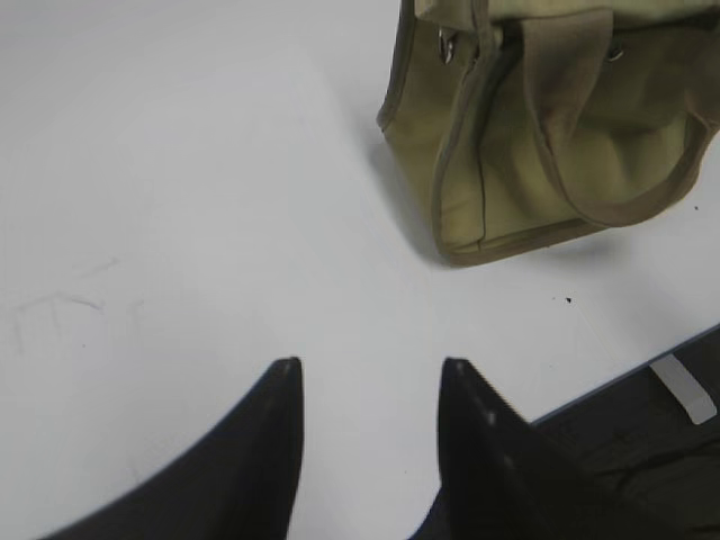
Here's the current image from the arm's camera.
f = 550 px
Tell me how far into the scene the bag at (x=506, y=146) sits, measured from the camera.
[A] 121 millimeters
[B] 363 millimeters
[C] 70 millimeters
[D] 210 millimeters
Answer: [B] 363 millimeters
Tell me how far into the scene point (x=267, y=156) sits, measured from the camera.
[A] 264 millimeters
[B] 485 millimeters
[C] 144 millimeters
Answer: [B] 485 millimeters
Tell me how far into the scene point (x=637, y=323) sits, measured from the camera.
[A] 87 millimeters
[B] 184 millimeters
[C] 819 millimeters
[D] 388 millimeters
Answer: [D] 388 millimeters
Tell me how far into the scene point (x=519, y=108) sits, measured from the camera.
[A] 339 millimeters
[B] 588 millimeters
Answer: [A] 339 millimeters
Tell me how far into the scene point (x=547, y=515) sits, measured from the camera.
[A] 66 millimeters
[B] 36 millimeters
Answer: [A] 66 millimeters
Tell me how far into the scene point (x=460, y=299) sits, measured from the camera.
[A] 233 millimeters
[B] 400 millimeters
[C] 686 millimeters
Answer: [B] 400 millimeters
